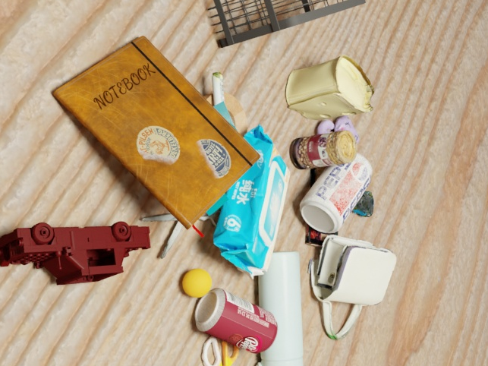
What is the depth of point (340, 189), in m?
1.137
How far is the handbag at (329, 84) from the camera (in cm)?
119.3
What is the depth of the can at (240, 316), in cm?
99.2
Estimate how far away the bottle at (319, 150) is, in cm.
116.5
